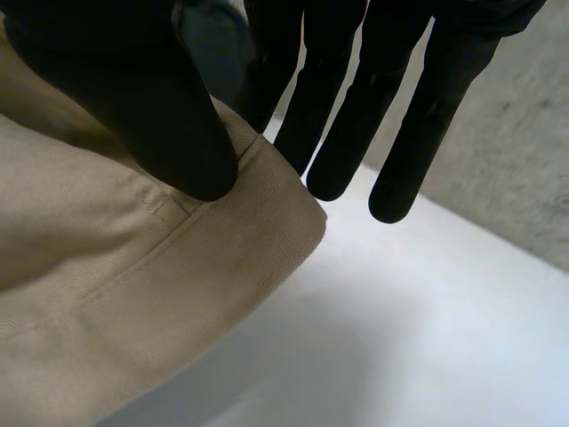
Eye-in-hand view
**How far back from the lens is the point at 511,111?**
43.2 centimetres

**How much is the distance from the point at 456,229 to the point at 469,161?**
9.8 centimetres

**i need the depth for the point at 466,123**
46.9 centimetres

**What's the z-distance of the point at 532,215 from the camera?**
43.6 centimetres

